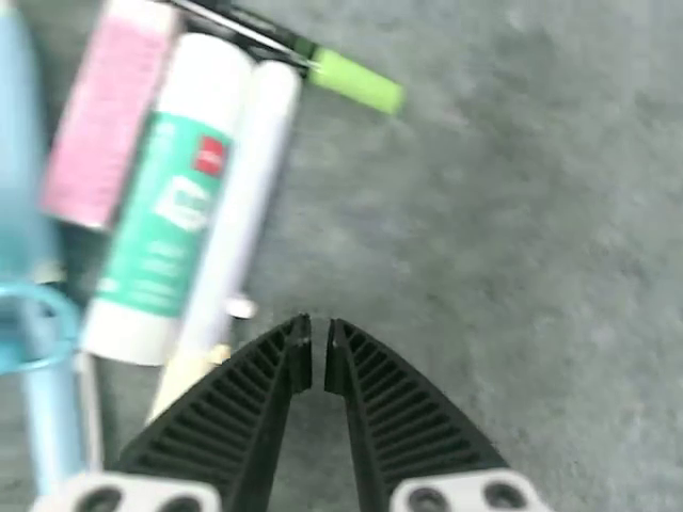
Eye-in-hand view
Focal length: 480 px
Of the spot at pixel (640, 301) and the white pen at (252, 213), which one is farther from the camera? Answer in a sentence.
That would be the spot at pixel (640, 301).
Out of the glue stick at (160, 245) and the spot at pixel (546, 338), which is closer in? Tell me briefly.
Should be the glue stick at (160, 245).
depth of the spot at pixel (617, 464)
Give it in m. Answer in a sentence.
It's roughly 0.173m from the lens.
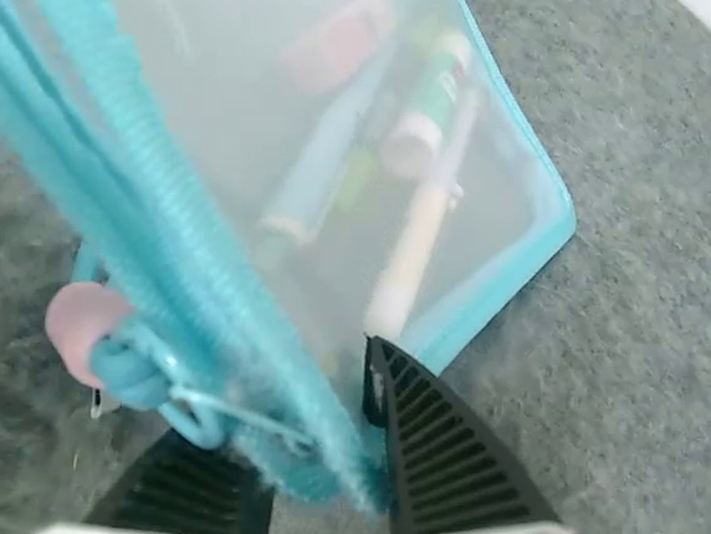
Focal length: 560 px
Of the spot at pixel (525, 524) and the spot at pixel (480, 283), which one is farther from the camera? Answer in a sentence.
That would be the spot at pixel (480, 283).
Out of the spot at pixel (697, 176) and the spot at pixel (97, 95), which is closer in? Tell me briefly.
Should be the spot at pixel (97, 95).
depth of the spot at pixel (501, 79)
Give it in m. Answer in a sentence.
It's roughly 0.240m from the lens.
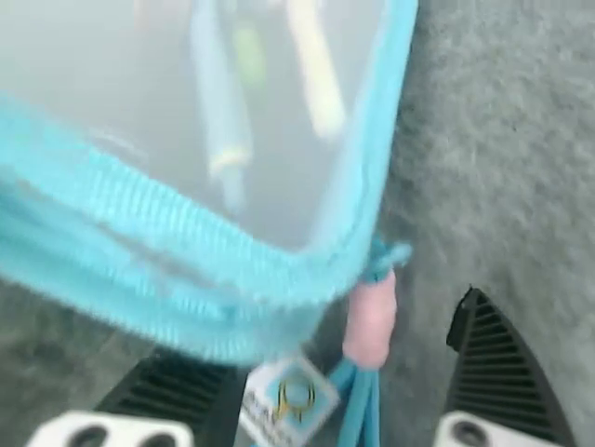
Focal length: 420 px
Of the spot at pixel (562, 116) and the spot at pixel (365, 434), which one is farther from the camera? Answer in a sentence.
That would be the spot at pixel (562, 116).
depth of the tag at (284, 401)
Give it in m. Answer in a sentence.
It's roughly 0.156m from the lens.
